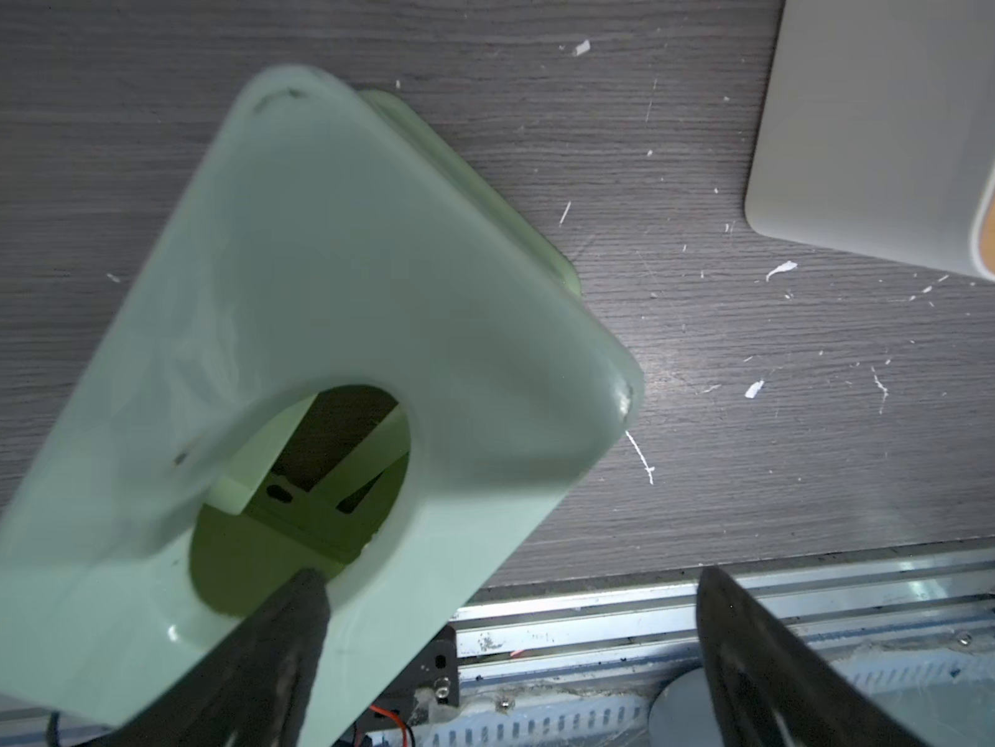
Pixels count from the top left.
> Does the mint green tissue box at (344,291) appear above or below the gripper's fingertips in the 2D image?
above
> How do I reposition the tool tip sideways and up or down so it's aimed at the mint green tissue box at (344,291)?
0.032 meters left and 0.061 meters up
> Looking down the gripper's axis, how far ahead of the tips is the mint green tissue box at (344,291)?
about 0.019 meters
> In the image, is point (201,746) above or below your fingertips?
below
